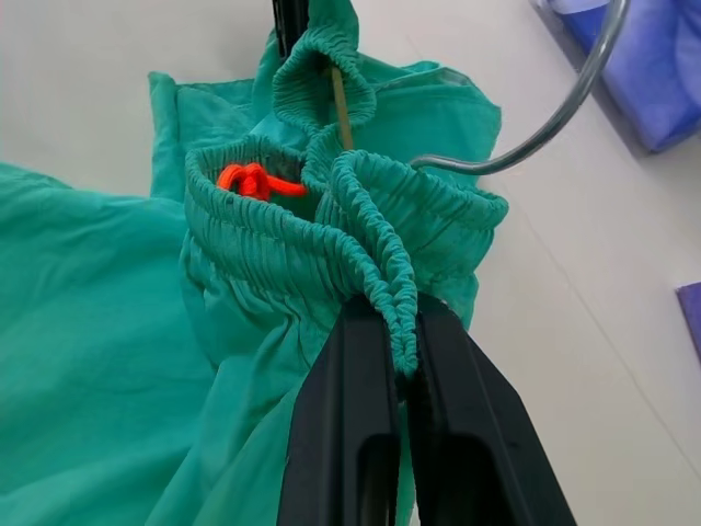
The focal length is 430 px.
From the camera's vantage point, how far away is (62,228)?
0.172 meters

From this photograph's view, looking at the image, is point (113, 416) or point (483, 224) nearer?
point (483, 224)

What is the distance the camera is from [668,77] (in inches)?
16.61

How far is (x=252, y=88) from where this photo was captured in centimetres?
23.9

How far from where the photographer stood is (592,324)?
333 millimetres

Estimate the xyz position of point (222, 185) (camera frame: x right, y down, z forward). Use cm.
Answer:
(-3.7, -2.4, 12.8)

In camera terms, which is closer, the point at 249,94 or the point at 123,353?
the point at 123,353

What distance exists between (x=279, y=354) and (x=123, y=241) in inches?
3.99

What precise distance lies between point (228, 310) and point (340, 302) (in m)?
0.042

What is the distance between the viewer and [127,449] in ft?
0.502

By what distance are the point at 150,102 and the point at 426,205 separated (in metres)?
0.192

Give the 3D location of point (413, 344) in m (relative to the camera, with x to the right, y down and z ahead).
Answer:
(0.011, 0.013, 0.071)

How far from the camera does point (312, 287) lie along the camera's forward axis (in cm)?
10.4

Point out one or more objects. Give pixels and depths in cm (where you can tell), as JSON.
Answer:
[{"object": "orange drawstring knot", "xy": [250, 179], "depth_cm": 13.5}, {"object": "wire hanger", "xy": [570, 104]}]

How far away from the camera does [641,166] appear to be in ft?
1.513

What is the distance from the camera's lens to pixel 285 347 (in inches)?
4.62

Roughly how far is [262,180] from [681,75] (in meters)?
0.479

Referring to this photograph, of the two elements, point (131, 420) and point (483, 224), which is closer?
point (483, 224)
